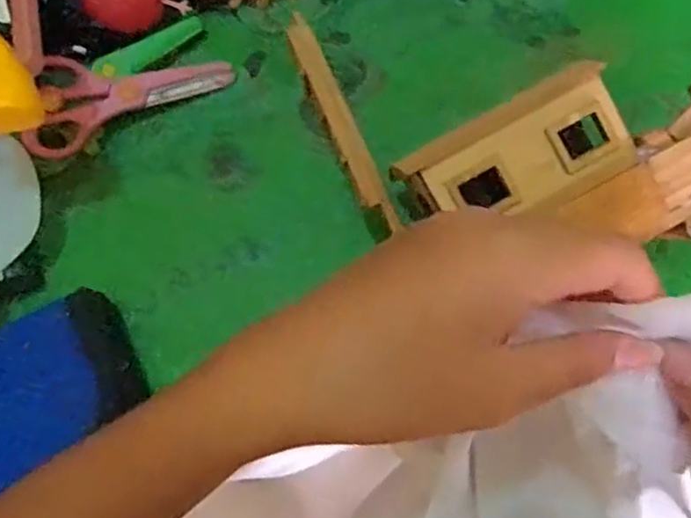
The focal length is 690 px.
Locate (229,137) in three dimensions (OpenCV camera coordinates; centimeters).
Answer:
(-6.9, -7.4, 41.3)

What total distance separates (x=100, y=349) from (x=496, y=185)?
0.727 feet

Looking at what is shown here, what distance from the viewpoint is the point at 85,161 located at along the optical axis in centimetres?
40.8

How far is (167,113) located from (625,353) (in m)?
0.307

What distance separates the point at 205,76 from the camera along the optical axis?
421 millimetres

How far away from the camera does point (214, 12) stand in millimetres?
427

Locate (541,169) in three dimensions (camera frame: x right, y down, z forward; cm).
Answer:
(9.0, -4.1, 30.8)

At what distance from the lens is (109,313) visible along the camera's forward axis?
379 mm

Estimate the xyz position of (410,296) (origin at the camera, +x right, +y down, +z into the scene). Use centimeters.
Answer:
(2.0, 1.1, 20.3)

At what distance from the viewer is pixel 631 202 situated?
307 millimetres

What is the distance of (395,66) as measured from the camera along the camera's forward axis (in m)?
0.418

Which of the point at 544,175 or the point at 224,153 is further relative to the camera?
the point at 224,153

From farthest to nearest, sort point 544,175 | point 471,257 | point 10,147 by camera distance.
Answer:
point 10,147, point 544,175, point 471,257

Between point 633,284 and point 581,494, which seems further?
point 581,494

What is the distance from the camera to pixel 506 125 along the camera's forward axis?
312 millimetres

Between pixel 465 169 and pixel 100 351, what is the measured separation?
0.212 meters

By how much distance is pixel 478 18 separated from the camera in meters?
0.418

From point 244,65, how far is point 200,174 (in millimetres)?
75

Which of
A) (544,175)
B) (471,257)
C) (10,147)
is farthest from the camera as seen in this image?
(10,147)

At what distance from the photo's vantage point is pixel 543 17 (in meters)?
0.406

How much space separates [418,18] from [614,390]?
279mm

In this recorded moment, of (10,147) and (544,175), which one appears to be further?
(10,147)
